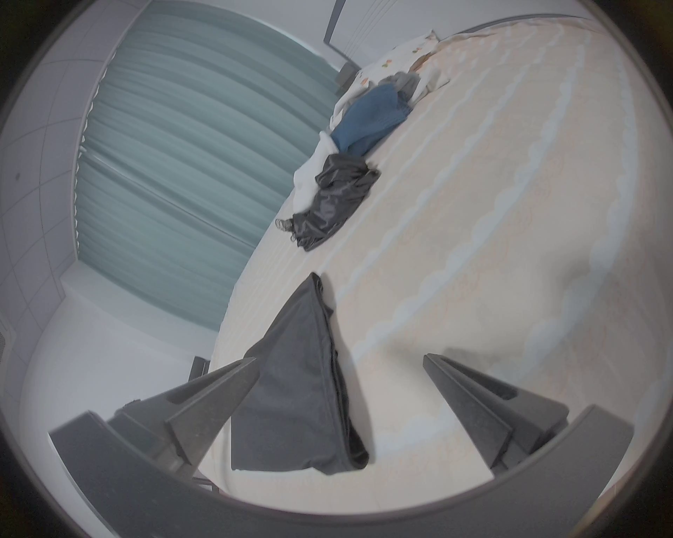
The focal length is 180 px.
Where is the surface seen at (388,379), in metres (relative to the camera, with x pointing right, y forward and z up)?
(0.038, 0.116, -0.079)

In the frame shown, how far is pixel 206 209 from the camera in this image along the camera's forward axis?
4.569 feet

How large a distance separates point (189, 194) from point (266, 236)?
3.208 ft

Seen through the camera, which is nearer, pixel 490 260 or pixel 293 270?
pixel 490 260

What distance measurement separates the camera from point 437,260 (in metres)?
0.13

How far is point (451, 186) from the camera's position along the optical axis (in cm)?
14.2

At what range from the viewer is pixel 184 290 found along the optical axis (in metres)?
1.80

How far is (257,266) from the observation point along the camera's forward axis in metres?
0.84

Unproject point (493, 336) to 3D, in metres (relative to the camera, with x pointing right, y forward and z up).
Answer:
(0.086, 0.076, -0.036)

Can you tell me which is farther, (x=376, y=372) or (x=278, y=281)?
(x=278, y=281)

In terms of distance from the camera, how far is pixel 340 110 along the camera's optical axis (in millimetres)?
356

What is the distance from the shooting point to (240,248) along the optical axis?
5.559 ft

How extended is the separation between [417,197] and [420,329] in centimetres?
13.4

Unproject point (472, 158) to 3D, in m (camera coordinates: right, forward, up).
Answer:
(0.130, 0.131, 0.105)

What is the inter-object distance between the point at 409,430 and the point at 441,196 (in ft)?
0.61

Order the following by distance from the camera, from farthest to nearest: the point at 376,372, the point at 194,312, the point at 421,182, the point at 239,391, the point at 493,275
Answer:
the point at 194,312
the point at 421,182
the point at 376,372
the point at 493,275
the point at 239,391

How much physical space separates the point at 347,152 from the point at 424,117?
0.499ft

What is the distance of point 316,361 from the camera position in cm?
17.0

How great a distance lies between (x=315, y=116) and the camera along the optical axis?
3.801 feet

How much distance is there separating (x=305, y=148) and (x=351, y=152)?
1.27 meters

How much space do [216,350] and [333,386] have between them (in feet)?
3.87

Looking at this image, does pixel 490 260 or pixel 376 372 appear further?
pixel 376 372

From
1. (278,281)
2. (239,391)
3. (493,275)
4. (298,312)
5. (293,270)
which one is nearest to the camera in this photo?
(239,391)
